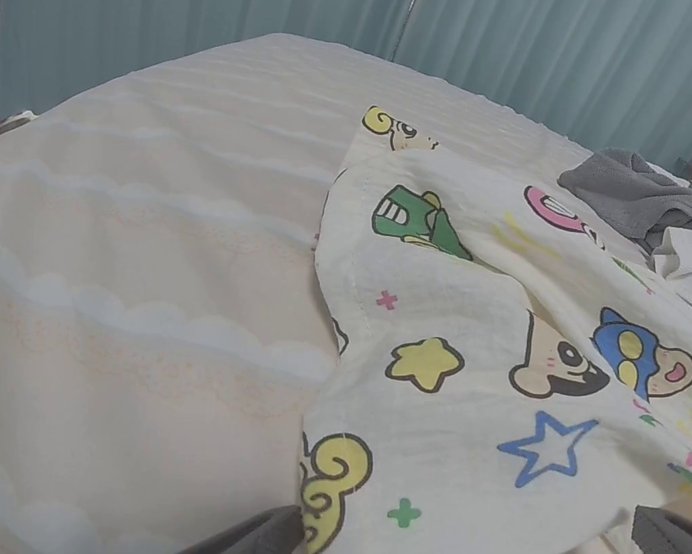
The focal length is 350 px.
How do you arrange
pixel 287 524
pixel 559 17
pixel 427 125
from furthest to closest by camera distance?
pixel 559 17 → pixel 427 125 → pixel 287 524

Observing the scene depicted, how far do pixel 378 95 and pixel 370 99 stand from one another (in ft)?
0.18

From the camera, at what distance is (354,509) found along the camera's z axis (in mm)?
78

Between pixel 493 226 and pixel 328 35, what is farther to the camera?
pixel 328 35

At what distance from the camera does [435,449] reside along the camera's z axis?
0.09 meters

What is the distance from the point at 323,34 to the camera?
1146mm

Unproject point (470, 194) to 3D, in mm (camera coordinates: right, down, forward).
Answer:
(48, -34, 137)

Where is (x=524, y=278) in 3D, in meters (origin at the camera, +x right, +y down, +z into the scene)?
(0.066, -0.001, 0.122)

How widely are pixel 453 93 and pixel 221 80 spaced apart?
1.919ft

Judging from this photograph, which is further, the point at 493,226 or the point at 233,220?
the point at 233,220

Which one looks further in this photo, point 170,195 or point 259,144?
point 259,144

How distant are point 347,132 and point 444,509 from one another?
0.33 m

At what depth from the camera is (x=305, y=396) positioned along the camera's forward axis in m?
0.11

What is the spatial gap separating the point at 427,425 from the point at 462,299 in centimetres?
4.5

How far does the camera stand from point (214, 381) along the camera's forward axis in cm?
11.2

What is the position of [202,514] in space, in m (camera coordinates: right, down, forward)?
(-0.041, 0.057, 0.079)

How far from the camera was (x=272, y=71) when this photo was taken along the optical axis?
1.642 feet

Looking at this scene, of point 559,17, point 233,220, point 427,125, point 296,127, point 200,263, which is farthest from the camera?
point 559,17

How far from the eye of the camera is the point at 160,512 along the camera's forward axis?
7.8 centimetres

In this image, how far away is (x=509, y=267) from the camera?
125mm

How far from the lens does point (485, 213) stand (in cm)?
13.1

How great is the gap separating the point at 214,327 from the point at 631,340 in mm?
161

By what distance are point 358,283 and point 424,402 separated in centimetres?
5.5
